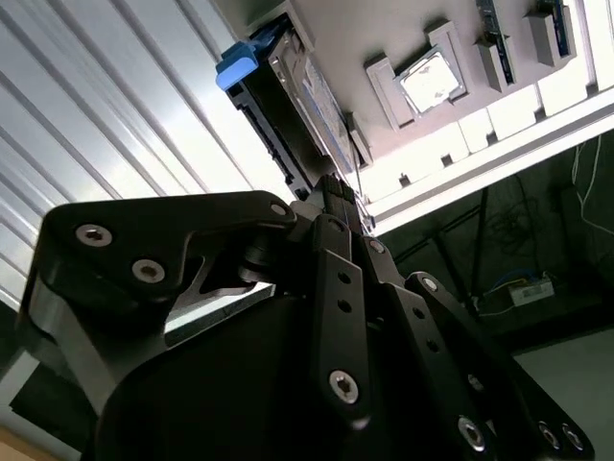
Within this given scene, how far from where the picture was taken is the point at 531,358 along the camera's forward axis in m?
1.768

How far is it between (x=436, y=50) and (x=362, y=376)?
0.264 meters

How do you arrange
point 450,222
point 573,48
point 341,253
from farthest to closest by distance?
point 450,222 → point 573,48 → point 341,253

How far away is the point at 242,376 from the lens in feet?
0.220

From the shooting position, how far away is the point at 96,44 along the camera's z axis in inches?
11.23

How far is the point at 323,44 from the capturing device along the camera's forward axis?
0.276m

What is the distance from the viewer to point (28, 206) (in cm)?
36.5

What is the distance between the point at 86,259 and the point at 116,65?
0.933 feet

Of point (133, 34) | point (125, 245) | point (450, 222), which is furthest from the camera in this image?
point (450, 222)

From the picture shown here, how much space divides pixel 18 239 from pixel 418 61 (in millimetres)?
416

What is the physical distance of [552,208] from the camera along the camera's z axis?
1319 millimetres

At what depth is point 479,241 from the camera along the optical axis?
3.683ft

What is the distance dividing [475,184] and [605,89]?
119 mm

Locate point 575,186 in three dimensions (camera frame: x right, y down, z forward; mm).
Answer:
(914, -142, 1274)

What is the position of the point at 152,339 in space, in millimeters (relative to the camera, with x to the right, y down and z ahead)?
(-30, 21, 73)

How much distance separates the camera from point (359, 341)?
7.7 centimetres

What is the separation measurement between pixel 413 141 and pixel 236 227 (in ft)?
0.835

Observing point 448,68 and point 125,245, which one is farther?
point 448,68

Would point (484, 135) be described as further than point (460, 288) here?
No

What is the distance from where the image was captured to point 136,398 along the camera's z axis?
2.20 inches

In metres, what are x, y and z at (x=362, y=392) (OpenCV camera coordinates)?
(0.010, 0.028, 0.066)

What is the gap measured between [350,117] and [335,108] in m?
0.029
